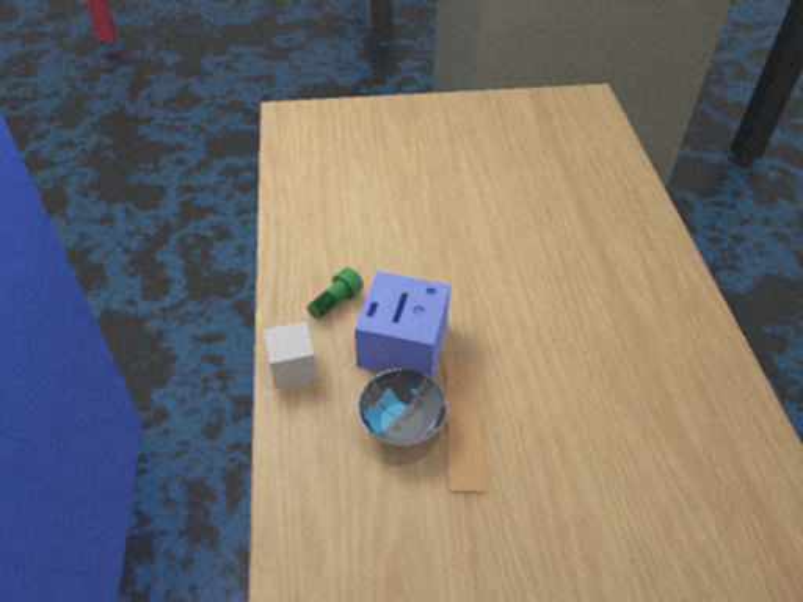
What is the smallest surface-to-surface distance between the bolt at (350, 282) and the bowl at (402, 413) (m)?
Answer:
about 0.106m
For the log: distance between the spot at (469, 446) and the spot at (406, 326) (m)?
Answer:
about 0.124m
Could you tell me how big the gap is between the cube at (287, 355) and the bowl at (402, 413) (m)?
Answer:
about 0.055m
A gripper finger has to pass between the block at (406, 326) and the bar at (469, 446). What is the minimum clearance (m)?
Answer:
about 0.007m
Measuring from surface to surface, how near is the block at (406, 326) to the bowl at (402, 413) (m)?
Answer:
about 0.011m
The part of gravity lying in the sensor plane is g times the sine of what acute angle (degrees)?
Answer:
about 42°
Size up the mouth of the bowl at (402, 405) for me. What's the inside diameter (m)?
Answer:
about 0.080m
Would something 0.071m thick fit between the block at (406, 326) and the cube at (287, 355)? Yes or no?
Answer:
no
